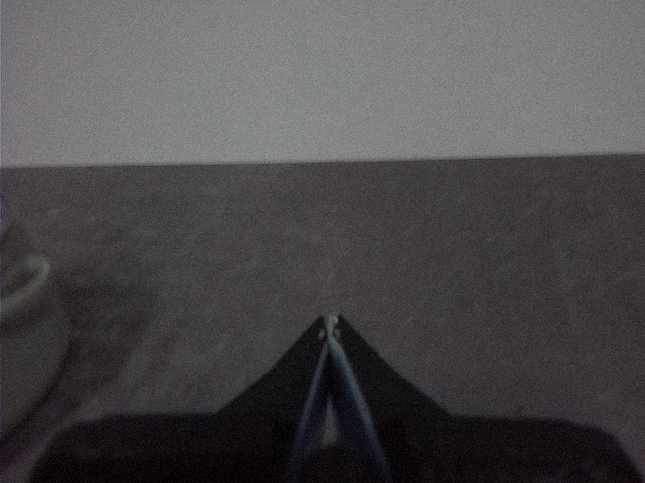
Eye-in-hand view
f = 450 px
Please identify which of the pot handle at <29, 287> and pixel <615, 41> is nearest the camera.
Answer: The pot handle at <29, 287>.
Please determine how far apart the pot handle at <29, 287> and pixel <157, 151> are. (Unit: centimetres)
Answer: Roughly 59.4 cm.
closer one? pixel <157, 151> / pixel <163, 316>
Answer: Pixel <163, 316>.
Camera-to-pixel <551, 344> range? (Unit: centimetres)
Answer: Roughly 38.0 cm.
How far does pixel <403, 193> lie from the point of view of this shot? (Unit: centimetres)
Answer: Roughly 65.5 cm.
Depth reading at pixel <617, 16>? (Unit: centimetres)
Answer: Roughly 64.2 cm.
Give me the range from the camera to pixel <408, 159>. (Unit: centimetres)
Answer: Roughly 77.7 cm.
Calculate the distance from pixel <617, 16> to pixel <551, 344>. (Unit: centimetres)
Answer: Roughly 53.1 cm.
